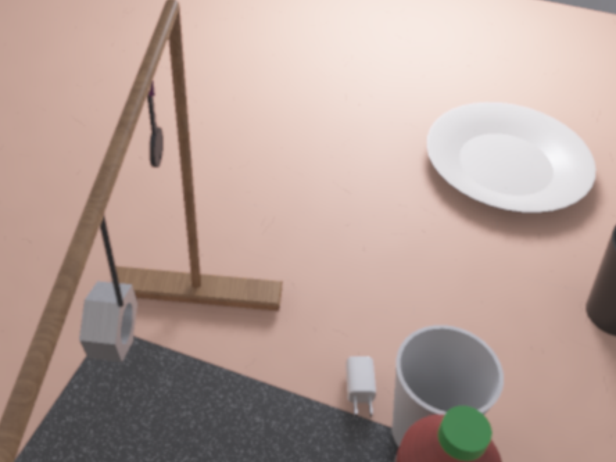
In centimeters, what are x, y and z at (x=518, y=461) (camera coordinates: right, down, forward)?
(17.0, 18.7, 56.8)

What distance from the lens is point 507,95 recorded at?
0.917 metres

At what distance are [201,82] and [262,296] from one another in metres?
0.365

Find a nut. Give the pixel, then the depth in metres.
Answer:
(107, 322), 0.379 metres

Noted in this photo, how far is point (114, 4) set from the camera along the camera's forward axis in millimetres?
1013

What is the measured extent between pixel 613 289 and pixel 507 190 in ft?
0.638

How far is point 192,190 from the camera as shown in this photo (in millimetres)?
560

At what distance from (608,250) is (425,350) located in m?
0.201

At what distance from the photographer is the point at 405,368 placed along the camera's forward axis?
0.545m

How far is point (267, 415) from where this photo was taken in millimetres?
577

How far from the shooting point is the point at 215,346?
62.4 centimetres

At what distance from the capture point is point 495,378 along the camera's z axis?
1.682ft

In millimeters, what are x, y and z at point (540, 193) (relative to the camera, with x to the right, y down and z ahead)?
(256, -41, 783)

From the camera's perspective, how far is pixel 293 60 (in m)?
0.943

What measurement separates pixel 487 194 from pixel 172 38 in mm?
427

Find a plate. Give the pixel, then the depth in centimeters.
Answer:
[511,157], 82.5 centimeters
